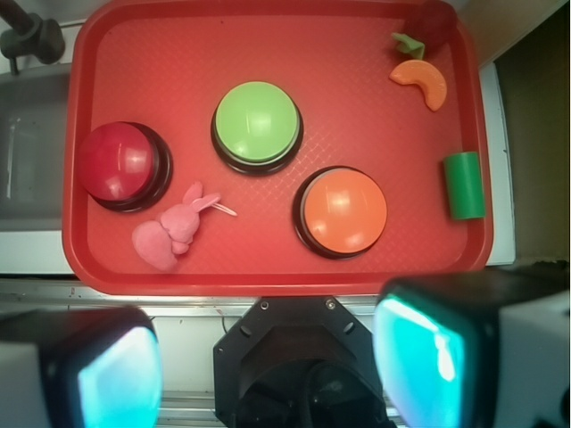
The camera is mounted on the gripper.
> Can you estimate how wide the green cylinder @ (x=463, y=185) actually is? Round it. Tell me briefly.
For the green cylinder @ (x=463, y=185), the width is 3 centimetres.
> Along the viewing direction, how far away is the orange slice @ (x=424, y=82)? Round it. Tell me briefly.
The range from the camera to the orange slice @ (x=424, y=82) is 28 centimetres.
> Is the breadth of the green button @ (x=257, y=124) smaller than 3.5 centimetres? Reply YES or NO.
NO
> Estimate the true distance between the red tray @ (x=277, y=264) and the red button @ (x=120, y=161). Round it. Tell me briefly.
Straight-line distance, the red tray @ (x=277, y=264) to the red button @ (x=120, y=161): 16 centimetres.
> What is the distance between the camera and the red tray @ (x=277, y=264)? Round it. Tell me briefly.
The red tray @ (x=277, y=264) lies at roughly 28 centimetres from the camera.
> How long does the green cylinder @ (x=463, y=185) measure from end to end? Round it. Tell me briefly.
The maximum extent of the green cylinder @ (x=463, y=185) is roughly 6 centimetres.
> From this photo, how wide is the orange button @ (x=342, y=210)? Round it. Tell me briefly.
The real-world width of the orange button @ (x=342, y=210) is close to 7 centimetres.
